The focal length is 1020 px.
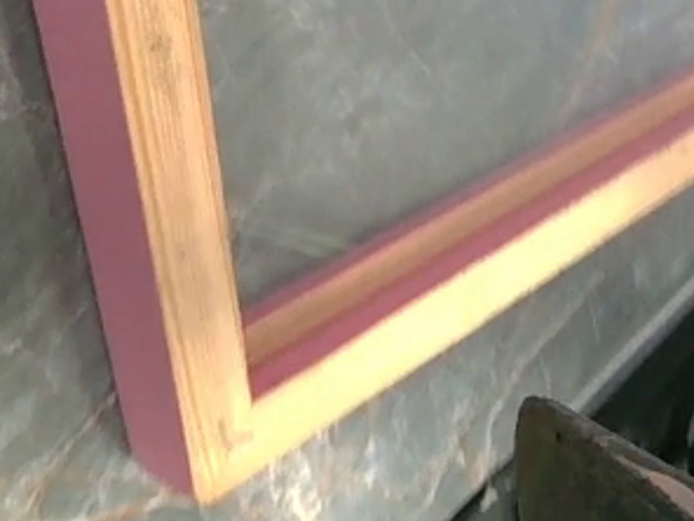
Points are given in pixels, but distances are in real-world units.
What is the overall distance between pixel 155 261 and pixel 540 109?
130 millimetres

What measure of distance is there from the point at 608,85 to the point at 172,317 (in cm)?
15.8

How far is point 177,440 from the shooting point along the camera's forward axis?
172 millimetres

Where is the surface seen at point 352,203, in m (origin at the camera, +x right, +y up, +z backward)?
(0.000, 0.012, -0.214)

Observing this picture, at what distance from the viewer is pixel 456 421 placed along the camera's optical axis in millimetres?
268

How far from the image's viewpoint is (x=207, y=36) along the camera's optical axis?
0.574 feet

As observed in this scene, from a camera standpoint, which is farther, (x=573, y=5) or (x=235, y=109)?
(x=573, y=5)

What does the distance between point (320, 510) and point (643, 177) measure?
11.7 cm

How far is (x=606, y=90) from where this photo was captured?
0.908ft

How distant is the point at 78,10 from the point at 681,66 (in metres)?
0.207

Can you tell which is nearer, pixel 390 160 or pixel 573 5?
pixel 390 160

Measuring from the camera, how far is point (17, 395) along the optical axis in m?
0.165

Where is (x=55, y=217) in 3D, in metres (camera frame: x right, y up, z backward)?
(-0.048, 0.007, -0.162)

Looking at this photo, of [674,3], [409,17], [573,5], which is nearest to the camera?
[409,17]

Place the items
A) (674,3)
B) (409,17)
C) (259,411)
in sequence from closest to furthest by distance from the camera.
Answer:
(259,411), (409,17), (674,3)

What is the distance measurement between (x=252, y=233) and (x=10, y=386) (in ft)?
0.181

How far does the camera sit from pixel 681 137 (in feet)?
0.913

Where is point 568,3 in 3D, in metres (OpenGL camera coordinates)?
(0.052, 0.061, -0.253)

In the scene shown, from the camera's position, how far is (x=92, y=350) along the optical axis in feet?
0.573

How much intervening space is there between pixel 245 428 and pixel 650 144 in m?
0.147

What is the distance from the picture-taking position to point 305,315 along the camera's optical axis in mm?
203

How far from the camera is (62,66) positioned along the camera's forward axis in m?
0.151

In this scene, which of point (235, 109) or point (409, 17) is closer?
point (235, 109)
